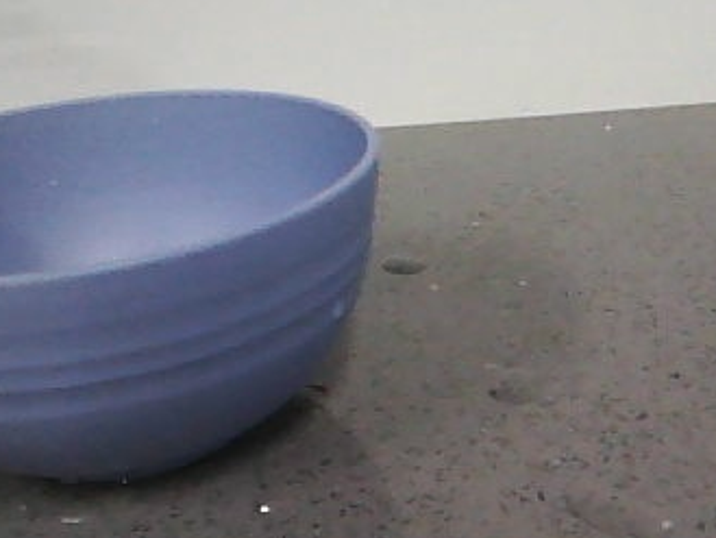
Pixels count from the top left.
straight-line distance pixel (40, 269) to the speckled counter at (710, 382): 0.20 m
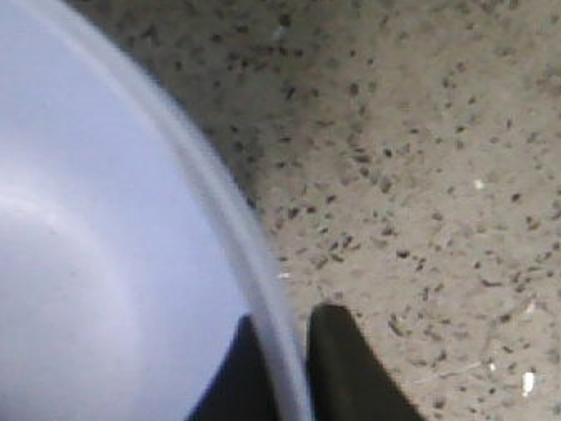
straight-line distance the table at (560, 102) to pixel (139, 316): 0.09 m
